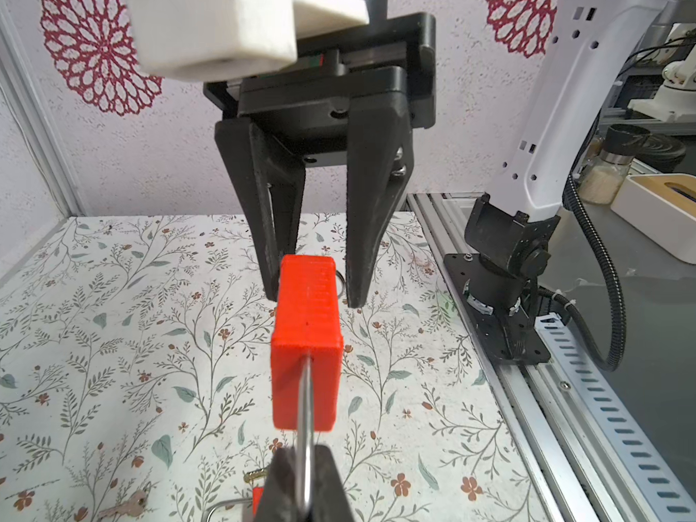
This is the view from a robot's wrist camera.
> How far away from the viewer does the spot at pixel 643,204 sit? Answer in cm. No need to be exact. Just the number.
67
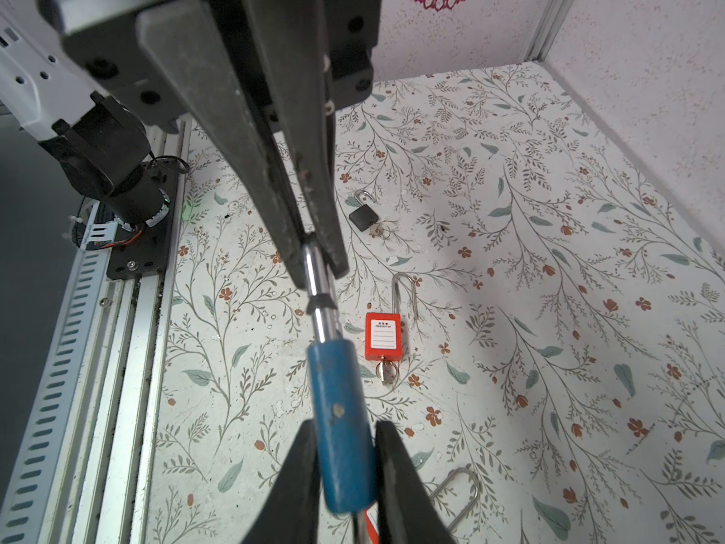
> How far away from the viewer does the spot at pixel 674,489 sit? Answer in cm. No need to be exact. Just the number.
30
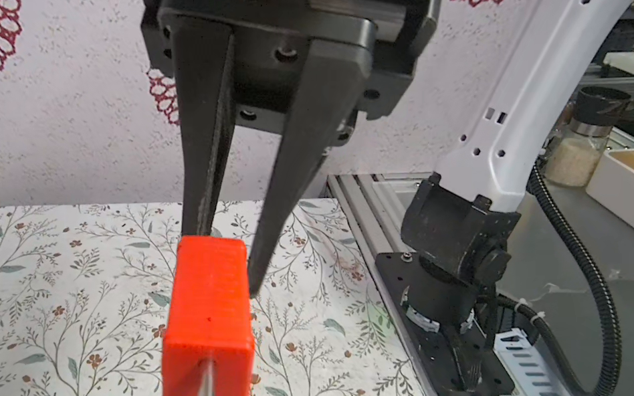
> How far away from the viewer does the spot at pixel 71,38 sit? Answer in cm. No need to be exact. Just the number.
61
